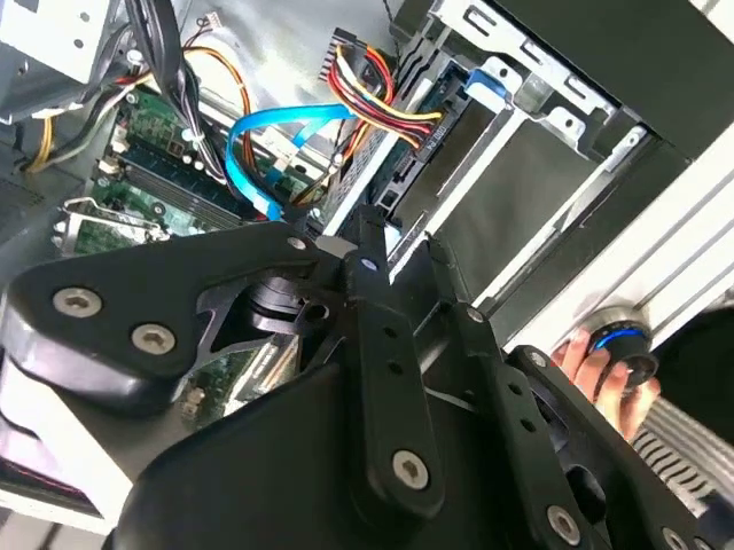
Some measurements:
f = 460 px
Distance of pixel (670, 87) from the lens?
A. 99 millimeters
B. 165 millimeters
B
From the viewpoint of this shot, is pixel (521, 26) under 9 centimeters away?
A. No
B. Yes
A
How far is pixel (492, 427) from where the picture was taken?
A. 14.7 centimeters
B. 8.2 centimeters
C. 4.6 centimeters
B
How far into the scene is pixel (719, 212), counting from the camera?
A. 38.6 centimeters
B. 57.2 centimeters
A
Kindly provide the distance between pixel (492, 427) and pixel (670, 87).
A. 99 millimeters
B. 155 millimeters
B
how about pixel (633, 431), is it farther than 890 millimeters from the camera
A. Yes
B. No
B
